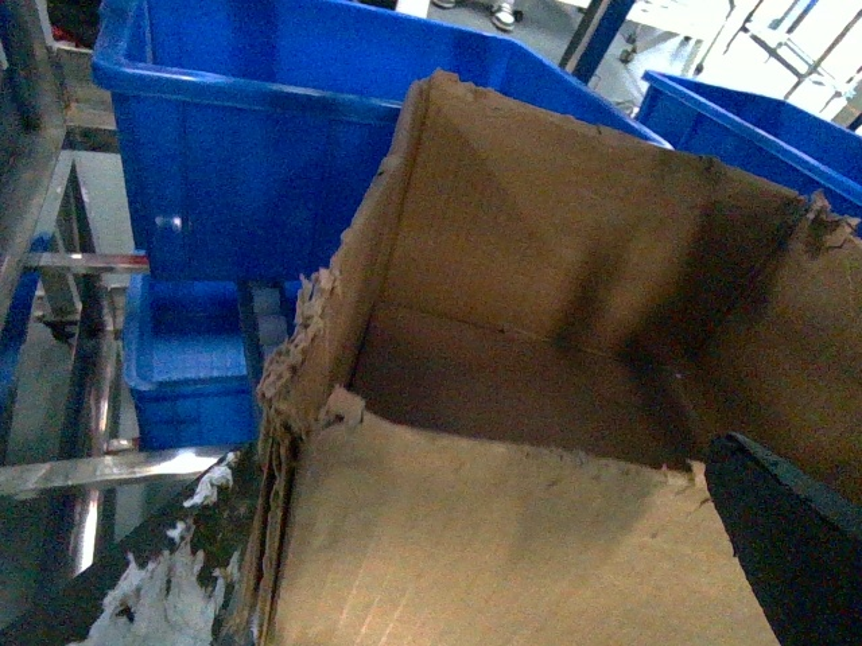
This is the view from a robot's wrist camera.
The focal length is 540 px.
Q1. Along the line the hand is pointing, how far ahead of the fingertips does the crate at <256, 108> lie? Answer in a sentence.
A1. The along-axis distance from the fingertips to the crate at <256, 108> works out to 328 millimeters.

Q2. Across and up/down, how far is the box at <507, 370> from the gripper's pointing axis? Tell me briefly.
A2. Move the gripper 44 millimeters right and 181 millimeters down.

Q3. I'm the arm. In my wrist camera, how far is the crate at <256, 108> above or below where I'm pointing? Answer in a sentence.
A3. The vertical component of the crate at <256, 108>'s offset from the gripper axis, in the wrist image, is 15 millimeters up.

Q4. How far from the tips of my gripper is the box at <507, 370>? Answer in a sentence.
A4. The gap between the jaw tips and the box at <507, 370> is about 347 millimeters.

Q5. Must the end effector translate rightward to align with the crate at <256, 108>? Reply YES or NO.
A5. NO.

